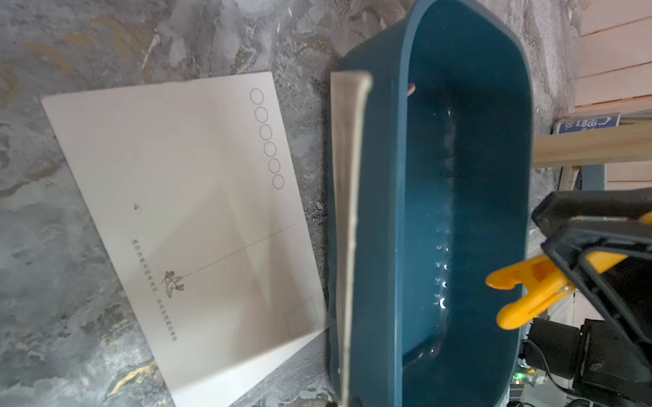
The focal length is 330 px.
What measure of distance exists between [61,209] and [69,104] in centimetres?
3.5

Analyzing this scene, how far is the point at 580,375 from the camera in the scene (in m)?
0.36

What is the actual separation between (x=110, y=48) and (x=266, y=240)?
9.7 centimetres

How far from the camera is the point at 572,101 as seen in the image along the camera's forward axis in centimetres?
54.1

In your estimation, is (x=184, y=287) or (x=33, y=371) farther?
(x=184, y=287)

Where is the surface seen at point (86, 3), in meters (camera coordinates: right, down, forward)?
(-0.085, -0.066, 0.126)

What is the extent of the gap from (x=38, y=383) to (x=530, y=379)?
560 mm

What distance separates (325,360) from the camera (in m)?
0.20

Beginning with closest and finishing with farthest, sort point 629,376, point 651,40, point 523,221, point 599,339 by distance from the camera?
point 523,221 → point 629,376 → point 599,339 → point 651,40

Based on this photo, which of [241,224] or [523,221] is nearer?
[241,224]

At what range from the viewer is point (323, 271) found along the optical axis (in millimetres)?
200

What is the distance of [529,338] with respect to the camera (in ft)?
1.33

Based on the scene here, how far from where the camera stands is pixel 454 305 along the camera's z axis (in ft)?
0.91

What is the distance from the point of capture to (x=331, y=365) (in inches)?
7.76

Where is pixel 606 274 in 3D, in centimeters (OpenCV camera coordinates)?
(12.2, 2.9, 13.4)

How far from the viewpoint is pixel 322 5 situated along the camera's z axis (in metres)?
0.19

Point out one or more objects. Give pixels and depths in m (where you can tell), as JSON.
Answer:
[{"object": "edge-on postcard", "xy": [347, 183]}, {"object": "yellow clothespin", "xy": [537, 284], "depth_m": 0.152}, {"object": "flat postcard", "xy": [188, 233], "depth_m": 0.149}]

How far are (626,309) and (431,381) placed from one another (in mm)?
155
